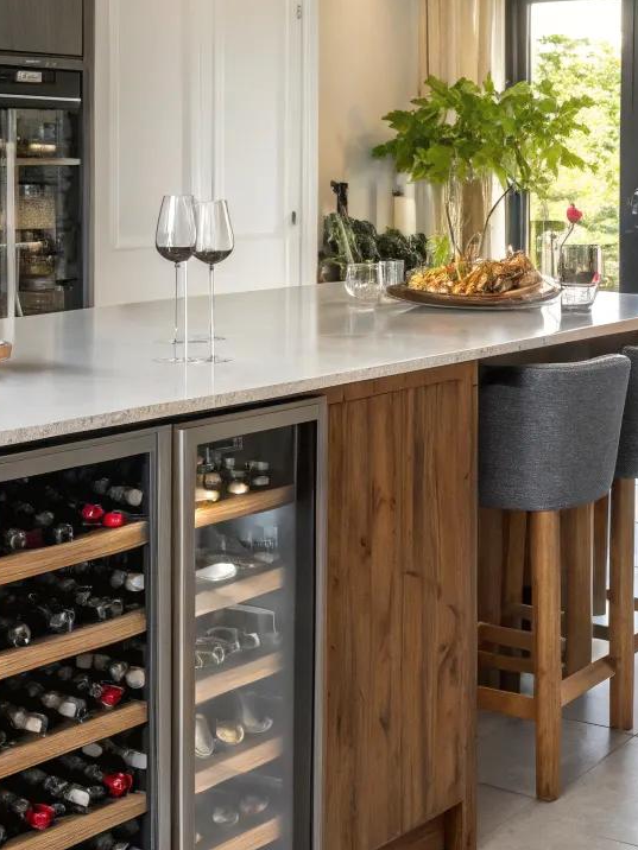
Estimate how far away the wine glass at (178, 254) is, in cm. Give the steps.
Opposite edges: (176, 194), (175, 361)
Physical size: about 29.1 cm
Size in the image = sqrt((176 - 175)^2 + (361 - 194)^2) = 167 px
Focal length: about 1580 px
Depth = focal length * physical size / size in the image = 1580 * 29.1 / 167 = 275.3 cm
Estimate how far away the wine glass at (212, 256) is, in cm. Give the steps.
Opposite edges: (214, 199), (214, 365)
Physical size: about 29.1 cm
Size in the image = 365 - 199 = 166 px
Depth = focal length * physical size / size in the image = 1580 * 29.1 / 166 = 277.0 cm
